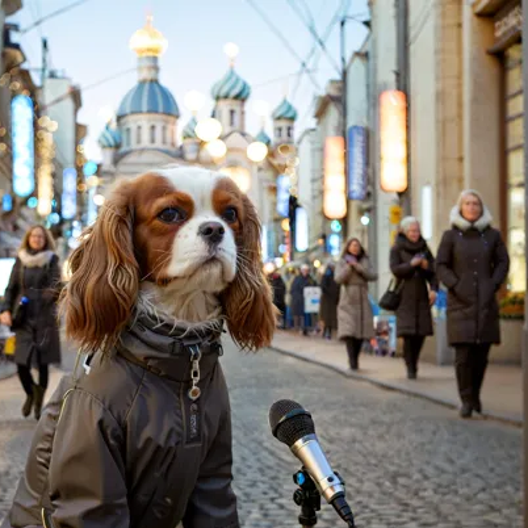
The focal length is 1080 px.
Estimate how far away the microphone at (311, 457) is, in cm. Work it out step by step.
Edges: (269, 411), (353, 516)
True span parallel to the image plane ≈ 31.9 cm
Span in pixels = sqrt((353 - 269)^2 + (516 - 411)^2) = 134 px
Distance = focal length * true span / span in pixels = 1080 * 31.9 / 134 = 257.1 cm
